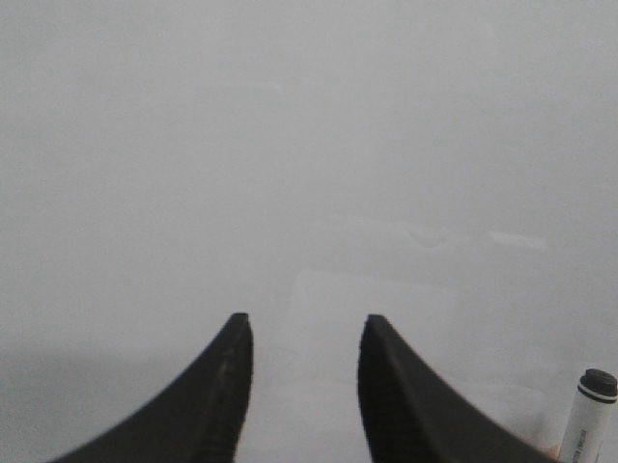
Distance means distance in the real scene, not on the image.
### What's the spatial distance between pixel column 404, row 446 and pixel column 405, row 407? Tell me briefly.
~0.6 cm

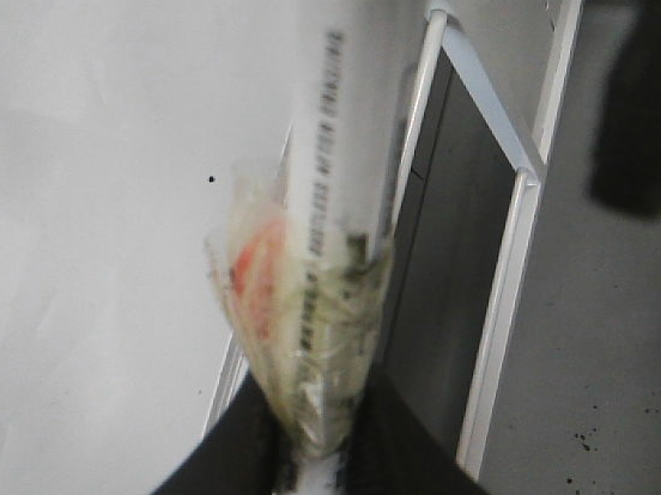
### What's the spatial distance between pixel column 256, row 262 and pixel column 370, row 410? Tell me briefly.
~3.0 cm

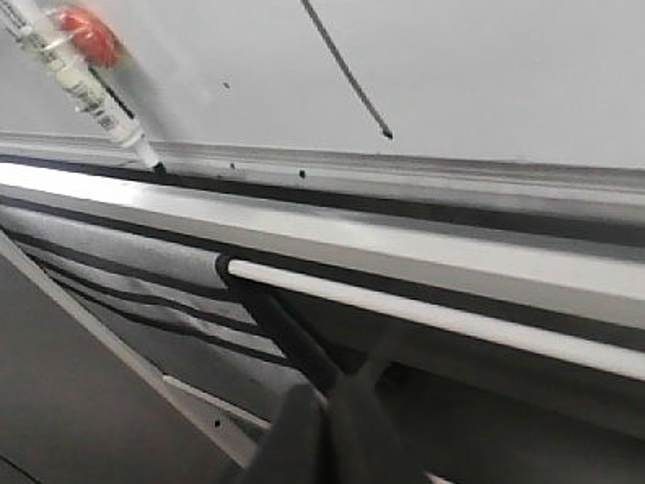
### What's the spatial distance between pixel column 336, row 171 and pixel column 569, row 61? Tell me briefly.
~12.5 cm

